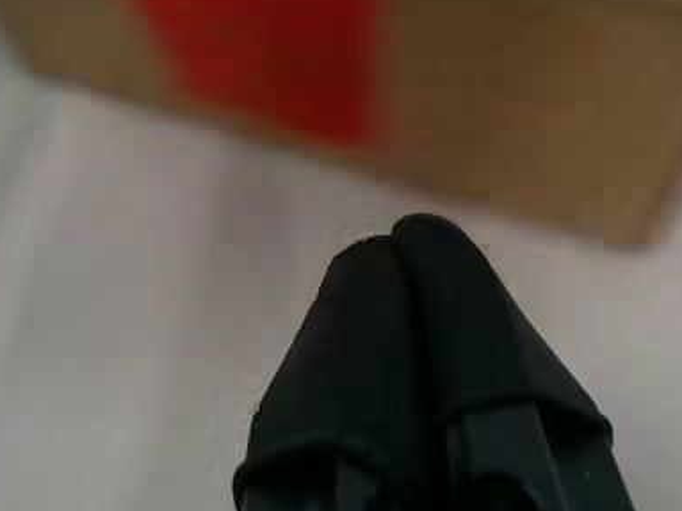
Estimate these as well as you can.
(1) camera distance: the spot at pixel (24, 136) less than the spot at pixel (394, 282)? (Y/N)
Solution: N
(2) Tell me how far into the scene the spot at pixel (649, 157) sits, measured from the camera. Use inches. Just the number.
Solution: 5.0
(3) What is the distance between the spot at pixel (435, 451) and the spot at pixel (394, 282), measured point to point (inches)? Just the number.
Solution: 0.8
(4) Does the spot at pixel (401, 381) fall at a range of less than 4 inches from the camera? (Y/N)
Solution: Y
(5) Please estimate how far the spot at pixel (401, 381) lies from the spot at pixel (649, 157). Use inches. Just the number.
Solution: 3.3
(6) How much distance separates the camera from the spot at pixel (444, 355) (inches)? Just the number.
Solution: 2.7
